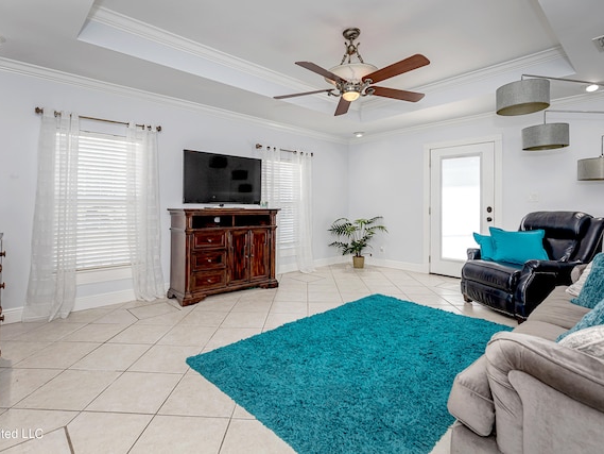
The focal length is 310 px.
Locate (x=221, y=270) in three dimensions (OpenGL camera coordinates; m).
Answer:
(-1.01, -0.54, -3.82)

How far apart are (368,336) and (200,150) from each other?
315 centimetres

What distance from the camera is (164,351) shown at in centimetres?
237

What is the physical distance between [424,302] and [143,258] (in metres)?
3.33

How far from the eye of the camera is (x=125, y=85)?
136 inches

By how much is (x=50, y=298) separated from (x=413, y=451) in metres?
3.47

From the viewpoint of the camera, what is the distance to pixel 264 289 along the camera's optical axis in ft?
13.8

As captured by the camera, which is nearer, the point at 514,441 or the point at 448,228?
the point at 514,441

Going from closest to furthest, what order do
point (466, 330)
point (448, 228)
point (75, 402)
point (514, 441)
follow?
point (514, 441)
point (75, 402)
point (466, 330)
point (448, 228)

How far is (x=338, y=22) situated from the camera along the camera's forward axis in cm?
279

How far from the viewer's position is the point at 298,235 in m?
5.30

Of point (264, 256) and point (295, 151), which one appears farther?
point (295, 151)

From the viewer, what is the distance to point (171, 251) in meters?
3.86

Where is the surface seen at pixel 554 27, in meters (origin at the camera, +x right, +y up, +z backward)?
(1.97, 1.56, -2.49)

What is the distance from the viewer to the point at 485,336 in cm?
263

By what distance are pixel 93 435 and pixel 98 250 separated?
2.41 m

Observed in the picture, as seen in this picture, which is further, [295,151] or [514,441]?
[295,151]

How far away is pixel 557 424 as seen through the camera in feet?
2.77

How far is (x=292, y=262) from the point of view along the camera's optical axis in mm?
5372

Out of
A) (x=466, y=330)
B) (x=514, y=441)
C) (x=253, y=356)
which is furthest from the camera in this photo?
(x=466, y=330)

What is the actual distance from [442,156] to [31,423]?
5469mm

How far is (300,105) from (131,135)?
2.15m

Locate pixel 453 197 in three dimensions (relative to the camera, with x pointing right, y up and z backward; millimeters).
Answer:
(2386, 469, -4978)
